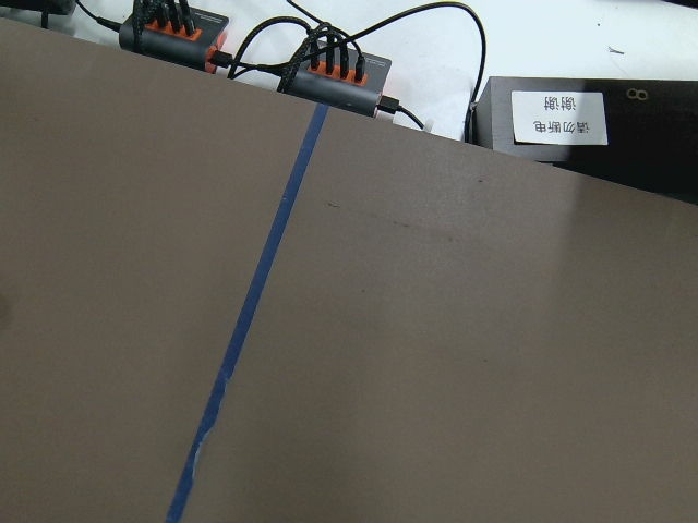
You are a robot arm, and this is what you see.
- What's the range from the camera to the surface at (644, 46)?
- 52.9cm
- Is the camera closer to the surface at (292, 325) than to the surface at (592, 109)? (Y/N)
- Y
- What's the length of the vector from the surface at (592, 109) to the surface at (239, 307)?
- 34.3cm
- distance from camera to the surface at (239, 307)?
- 37.0cm
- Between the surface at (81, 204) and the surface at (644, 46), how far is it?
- 56.6cm
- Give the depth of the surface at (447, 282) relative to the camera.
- 37.4cm
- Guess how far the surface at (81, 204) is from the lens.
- 38.8cm
